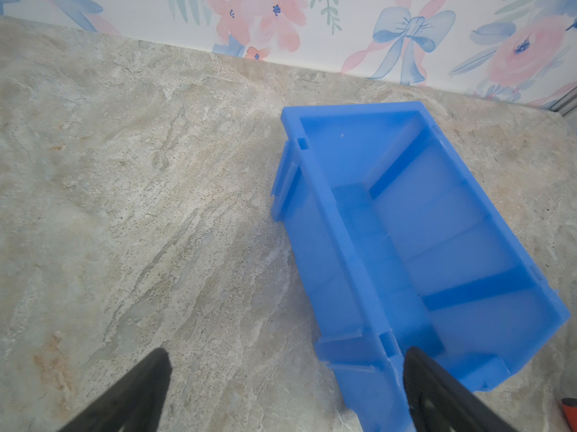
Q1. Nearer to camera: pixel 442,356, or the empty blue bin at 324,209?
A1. the empty blue bin at 324,209

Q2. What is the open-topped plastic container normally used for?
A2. It is normally used for storing and sorting small items.

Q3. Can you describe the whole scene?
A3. An empty blue plastic bin sits on a grey-beige surface with a marbled, stone-like pattern. Behind it is a pale backdrop decorated with pink flowers and bows, and two dark, blurry gripper fingers show at the bottom edge.

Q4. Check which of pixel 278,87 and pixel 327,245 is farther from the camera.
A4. pixel 278,87

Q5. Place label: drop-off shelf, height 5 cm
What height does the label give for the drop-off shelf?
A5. 5 cm

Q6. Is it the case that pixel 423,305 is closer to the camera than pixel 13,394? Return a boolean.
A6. false

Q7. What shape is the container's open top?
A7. Its open top is roughly rectangular.

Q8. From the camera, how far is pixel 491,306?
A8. ~8.2 inches

